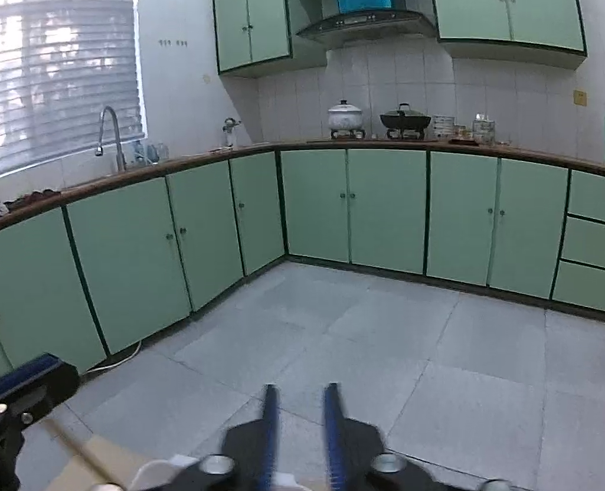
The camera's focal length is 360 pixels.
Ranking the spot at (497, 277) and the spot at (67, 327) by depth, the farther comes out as the spot at (497, 277).
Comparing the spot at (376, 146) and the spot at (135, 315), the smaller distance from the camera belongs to the spot at (135, 315).
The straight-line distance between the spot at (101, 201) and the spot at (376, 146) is 138 centimetres.
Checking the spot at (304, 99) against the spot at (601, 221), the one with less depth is the spot at (601, 221).
